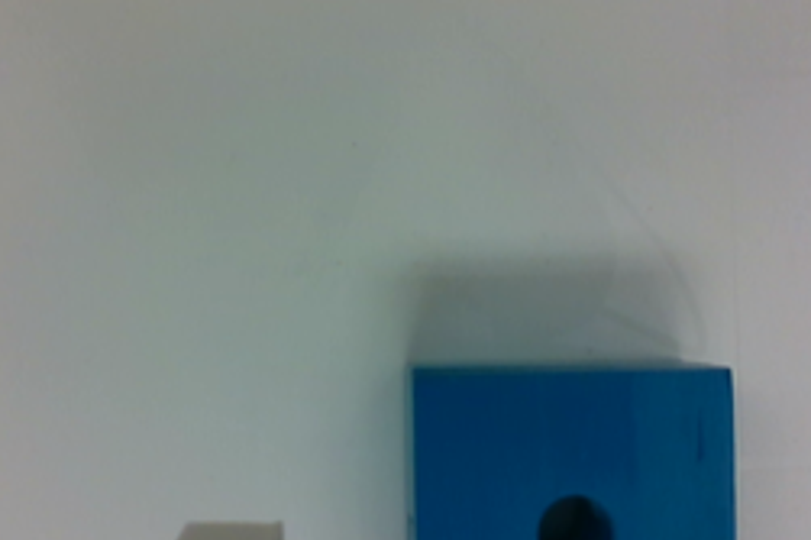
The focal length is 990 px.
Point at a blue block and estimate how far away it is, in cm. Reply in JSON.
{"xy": [576, 486], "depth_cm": 21.4}
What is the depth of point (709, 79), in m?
0.240
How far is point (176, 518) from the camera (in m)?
0.240
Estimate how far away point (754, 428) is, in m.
0.242
